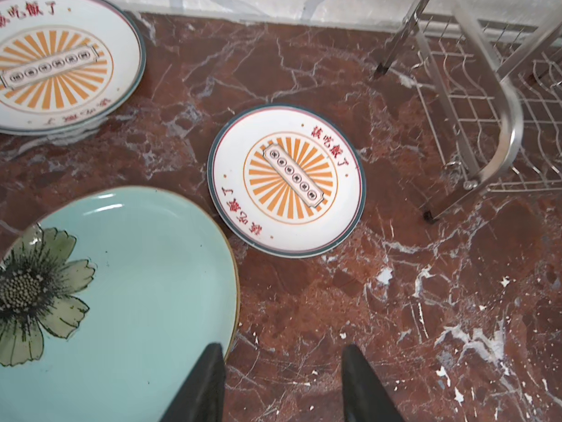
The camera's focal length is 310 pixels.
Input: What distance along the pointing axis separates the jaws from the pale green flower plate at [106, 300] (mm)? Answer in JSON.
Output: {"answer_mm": 135}
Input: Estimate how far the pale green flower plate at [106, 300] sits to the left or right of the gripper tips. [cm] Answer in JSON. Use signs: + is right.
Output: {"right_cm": -15.6}
